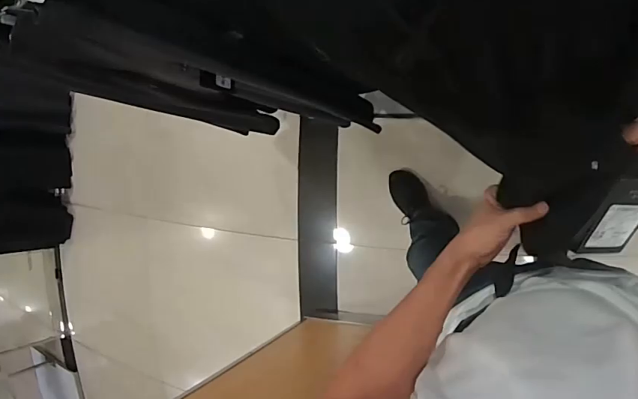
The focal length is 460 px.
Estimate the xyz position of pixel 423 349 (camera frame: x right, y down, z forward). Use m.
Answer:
(0.110, 0.172, 0.494)

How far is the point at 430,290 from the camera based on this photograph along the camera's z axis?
512 mm

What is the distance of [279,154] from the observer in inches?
62.69

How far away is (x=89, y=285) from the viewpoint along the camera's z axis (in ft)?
6.79

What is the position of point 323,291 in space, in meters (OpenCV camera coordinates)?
(0.005, 0.314, 1.573)

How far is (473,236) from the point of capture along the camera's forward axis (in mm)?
501

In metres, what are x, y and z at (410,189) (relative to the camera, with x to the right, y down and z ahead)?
(0.283, -0.031, 1.401)

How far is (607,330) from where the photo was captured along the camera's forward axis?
349 millimetres

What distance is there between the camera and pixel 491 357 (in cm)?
38.6

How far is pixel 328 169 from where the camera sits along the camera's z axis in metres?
1.54

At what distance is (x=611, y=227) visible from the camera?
33.2cm

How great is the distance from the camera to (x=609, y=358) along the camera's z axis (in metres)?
0.30
